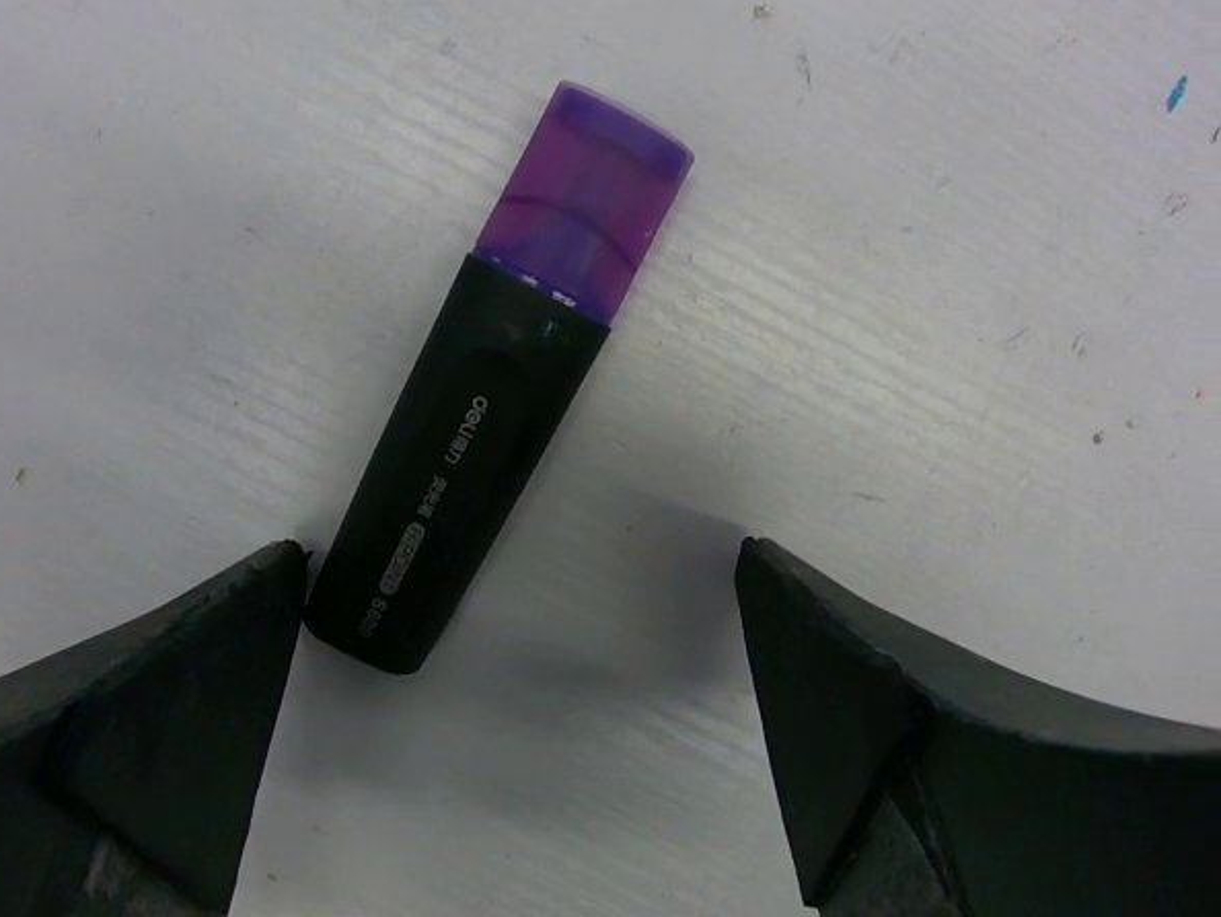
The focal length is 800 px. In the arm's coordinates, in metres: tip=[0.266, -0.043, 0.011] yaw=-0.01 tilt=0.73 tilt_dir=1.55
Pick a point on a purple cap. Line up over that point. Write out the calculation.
Purple cap: pixel (597, 177)
Going straight down, the gripper lands at: (532, 556)
Gap right in the picture ≈ 0.011 m
Gap up in the picture ≈ 0.067 m
Picture right, in the arm's axes = (cos(yaw), sin(yaw)) = (cos(-0.01), sin(-0.01)) = (1.000, -0.010)
Picture up, in the arm's axes = (-sin(yaw), cos(yaw)) = (0.010, 1.000)
Move = gap right * picture right + gap up * picture up = 0.011 * (1.000, -0.010) + 0.067 * (0.010, 1.000) = (0.012, 0.067) m
New position = tip + move = (0.266, -0.043) + (0.012, 0.067) = (0.278, 0.024) m
Length of the move = sqrt(0.012^2 + 0.067^2) = 0.068 m
Already lined up (within 0.02 m)? 0.068 >= 0.02, so no
